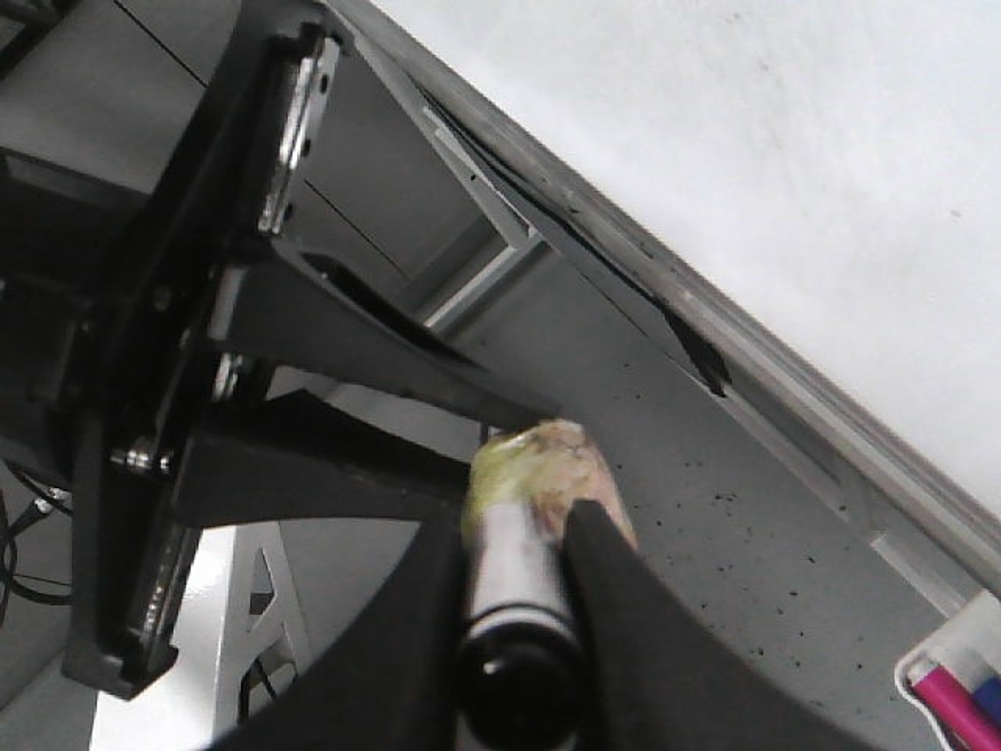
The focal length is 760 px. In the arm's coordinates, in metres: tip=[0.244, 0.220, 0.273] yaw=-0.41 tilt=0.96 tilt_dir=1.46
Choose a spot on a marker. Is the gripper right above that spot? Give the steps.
Marker: pixel (936, 687)
Where the gripper would land: (511, 567)
Offset right in the image ≈ 0.074 m
Offset up in the image ≈ 0.013 m (measured in the arm's xy plane; from this camera angle, the point appears below the landing spot)
Image right, in the arm's axes = (cos(yaw), sin(yaw)) = (cos(-0.41), sin(-0.41)) = (0.917, -0.399)
Image up, in the arm's axes = (-sin(yaw), cos(yaw)) = (0.399, 0.917)
Move = offset right * image right + offset up * image up = 0.074 * (0.917, -0.399) + 0.013 * (0.399, 0.917) = (0.073, -0.018) m
New position = tip + move = (0.244, 0.220) + (0.073, -0.018) = (0.317, 0.202) m
Length of the move = sqrt(0.073^2 + (-0.018)^2) = 0.075 m
Lined up (within 0.02 m)? 0.075 >= 0.02, so no
